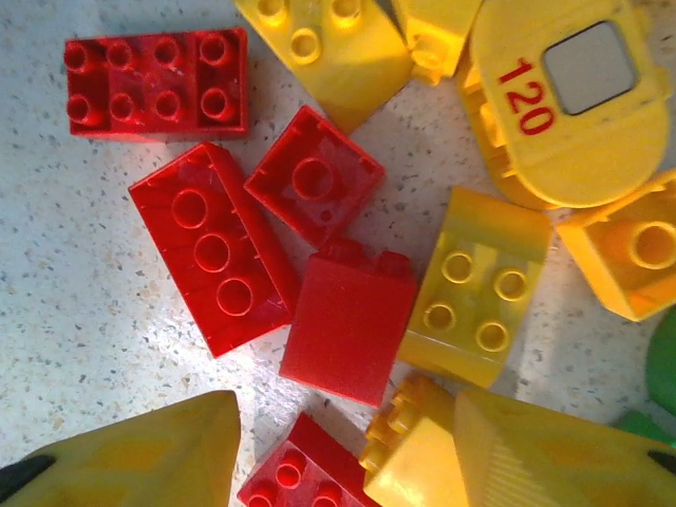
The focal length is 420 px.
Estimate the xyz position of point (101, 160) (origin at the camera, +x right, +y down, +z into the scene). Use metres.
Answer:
(-0.093, -0.038, 0.160)

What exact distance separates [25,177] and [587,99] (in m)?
0.20

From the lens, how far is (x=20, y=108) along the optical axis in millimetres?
164

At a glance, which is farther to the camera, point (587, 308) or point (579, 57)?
point (587, 308)

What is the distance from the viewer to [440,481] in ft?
0.39

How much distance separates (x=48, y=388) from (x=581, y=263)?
8.37 inches

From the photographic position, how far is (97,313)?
0.549 feet

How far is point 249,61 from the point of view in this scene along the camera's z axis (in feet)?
0.48

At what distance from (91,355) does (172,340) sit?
0.125 feet

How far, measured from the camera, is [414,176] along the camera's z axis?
143 mm

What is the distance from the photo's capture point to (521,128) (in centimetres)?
10.6

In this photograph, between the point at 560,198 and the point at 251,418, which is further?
the point at 251,418

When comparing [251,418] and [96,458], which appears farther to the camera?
[251,418]

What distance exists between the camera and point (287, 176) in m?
0.13

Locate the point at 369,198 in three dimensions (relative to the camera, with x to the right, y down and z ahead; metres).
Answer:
(0.010, -0.021, 0.145)

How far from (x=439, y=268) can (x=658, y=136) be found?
0.06 metres

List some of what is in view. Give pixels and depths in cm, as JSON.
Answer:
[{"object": "red lego", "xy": [301, 481], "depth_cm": 13.8}]

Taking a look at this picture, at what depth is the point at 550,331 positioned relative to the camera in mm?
140
